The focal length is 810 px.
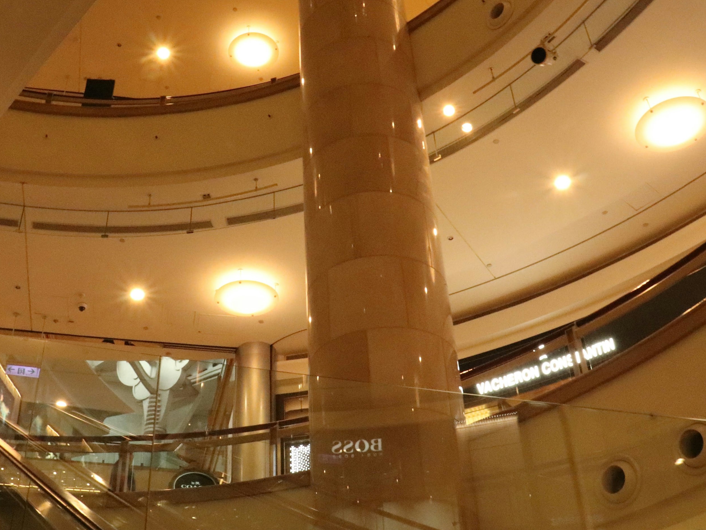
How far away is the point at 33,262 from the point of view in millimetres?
11030

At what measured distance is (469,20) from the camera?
8.53 metres

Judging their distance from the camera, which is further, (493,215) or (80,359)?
(493,215)

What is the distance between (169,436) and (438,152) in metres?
6.22

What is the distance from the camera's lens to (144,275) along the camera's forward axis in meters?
11.4

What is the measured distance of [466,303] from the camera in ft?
40.1

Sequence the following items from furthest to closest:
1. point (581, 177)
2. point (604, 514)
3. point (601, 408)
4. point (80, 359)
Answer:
point (581, 177) → point (80, 359) → point (601, 408) → point (604, 514)

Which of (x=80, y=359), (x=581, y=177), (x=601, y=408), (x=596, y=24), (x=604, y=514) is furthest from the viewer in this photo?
(x=581, y=177)

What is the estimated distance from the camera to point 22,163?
392 inches

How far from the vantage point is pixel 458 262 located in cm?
1117

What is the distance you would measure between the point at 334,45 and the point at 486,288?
6.04 metres

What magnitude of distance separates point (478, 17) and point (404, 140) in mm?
3115

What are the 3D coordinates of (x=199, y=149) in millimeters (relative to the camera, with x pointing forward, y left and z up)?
(10100, 1948, 1457)

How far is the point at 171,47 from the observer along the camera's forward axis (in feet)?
46.2

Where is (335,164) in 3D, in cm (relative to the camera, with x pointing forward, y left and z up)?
(582, 13, 73)

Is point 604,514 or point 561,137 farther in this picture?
point 561,137

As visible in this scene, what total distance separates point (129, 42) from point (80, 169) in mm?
4786

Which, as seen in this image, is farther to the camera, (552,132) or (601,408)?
(552,132)

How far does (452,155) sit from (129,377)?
5849mm

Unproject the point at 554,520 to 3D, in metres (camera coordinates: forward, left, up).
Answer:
(3.09, -0.75, -0.96)

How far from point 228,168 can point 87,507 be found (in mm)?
7293

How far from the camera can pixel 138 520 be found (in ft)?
10.5

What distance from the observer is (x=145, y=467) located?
3.46 metres
